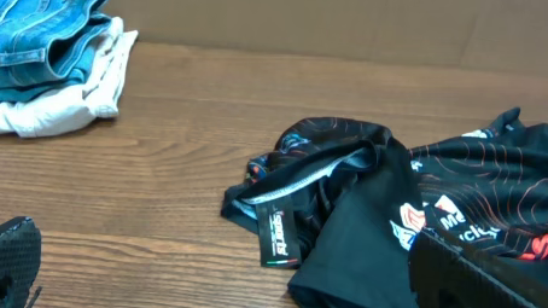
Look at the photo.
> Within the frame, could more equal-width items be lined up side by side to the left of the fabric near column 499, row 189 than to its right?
yes
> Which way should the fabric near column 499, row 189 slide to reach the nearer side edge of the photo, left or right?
right
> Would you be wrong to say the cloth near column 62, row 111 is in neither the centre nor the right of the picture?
no
